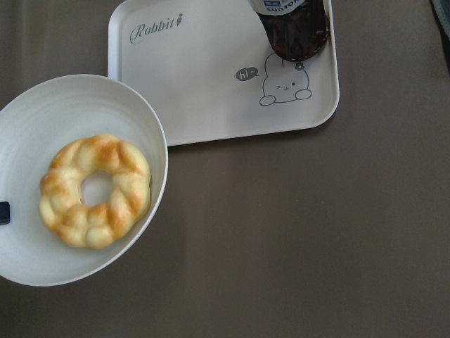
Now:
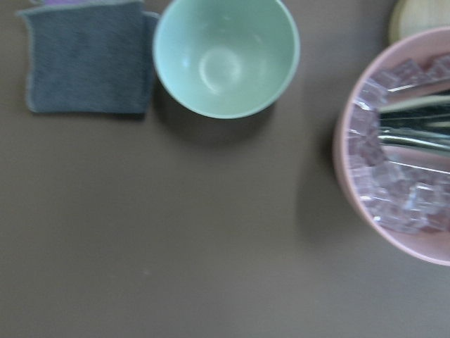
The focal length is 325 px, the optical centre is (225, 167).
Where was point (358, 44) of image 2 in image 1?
out of view
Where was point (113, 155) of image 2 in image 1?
out of view
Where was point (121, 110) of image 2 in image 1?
out of view
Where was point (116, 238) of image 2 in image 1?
out of view
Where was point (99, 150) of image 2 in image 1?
out of view
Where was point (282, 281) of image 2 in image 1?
out of view
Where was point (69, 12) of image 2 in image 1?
out of view
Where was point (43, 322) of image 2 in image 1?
out of view
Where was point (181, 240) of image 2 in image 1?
out of view
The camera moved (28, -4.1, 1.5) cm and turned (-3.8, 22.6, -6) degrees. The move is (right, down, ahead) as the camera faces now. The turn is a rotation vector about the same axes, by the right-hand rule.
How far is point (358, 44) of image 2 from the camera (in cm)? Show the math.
Match in image 1: out of view, so can't triangulate
Depth by eye ≈ 36.3 cm
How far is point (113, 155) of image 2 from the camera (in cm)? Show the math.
Match in image 1: out of view, so can't triangulate
Depth by eye ≈ 35.0 cm
